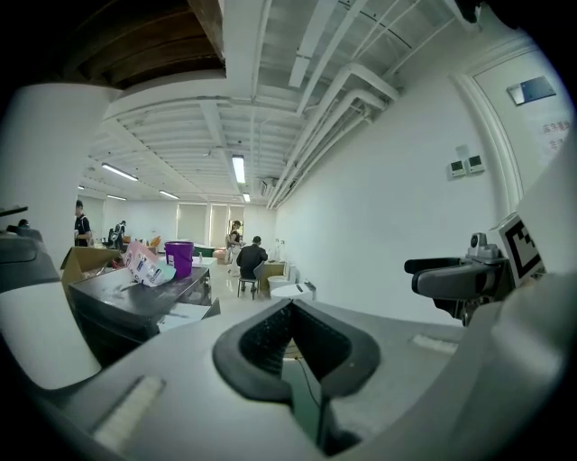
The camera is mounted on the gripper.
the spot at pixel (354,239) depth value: 49.8 inches
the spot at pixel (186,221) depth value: 145.2 inches
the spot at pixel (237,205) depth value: 163.2 inches
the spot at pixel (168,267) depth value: 18.6 inches
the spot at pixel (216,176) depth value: 128.3 inches
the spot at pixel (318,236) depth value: 79.4 inches
